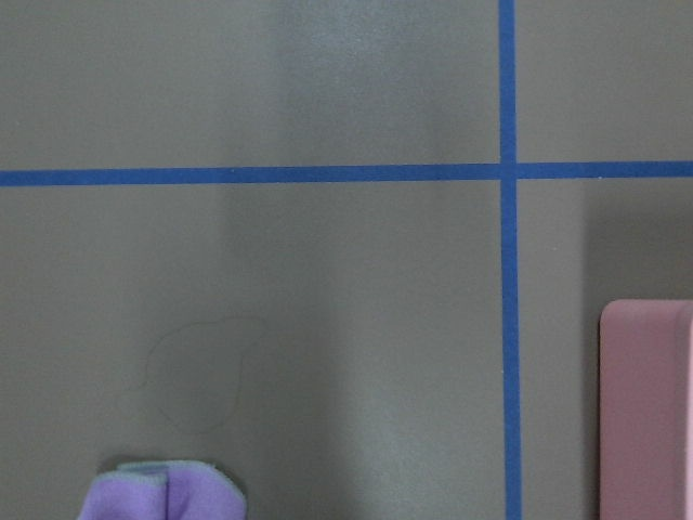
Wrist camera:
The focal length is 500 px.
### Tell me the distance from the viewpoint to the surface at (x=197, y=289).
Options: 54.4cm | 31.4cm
31.4cm

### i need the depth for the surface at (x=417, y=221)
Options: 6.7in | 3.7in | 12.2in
12.2in

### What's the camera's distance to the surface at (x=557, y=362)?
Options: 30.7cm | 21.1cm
30.7cm

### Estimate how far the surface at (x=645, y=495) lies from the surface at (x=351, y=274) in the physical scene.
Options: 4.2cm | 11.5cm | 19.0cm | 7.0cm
19.0cm

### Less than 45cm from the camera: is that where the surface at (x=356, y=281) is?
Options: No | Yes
Yes

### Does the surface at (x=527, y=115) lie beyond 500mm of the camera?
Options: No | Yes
No

